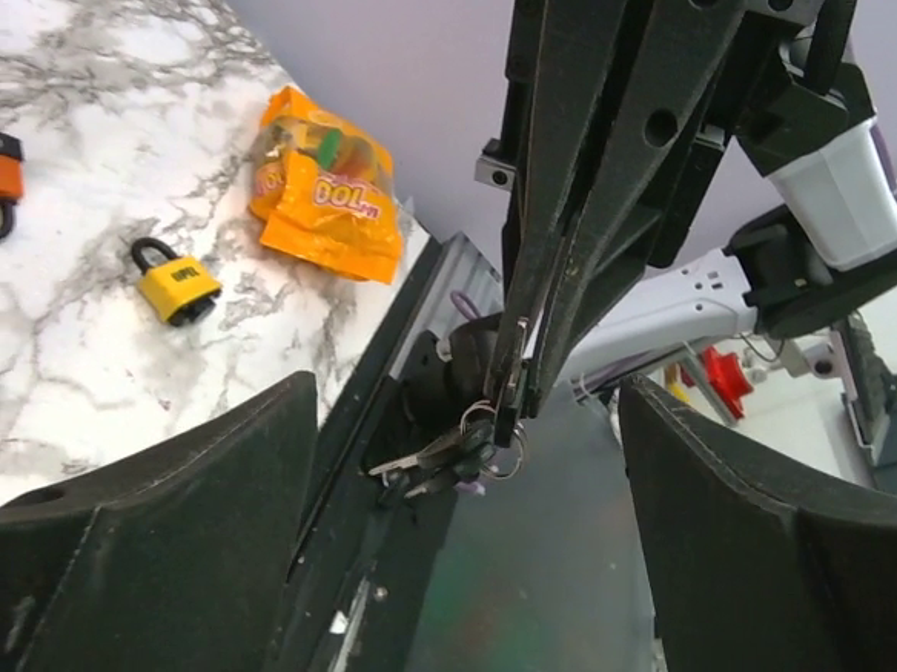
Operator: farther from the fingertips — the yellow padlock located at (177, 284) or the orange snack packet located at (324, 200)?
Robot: orange snack packet
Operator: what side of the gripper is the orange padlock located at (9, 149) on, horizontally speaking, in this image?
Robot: left
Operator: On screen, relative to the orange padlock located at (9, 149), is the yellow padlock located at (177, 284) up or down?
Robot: down
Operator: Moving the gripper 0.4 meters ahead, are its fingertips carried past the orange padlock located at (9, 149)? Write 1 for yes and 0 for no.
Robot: 1
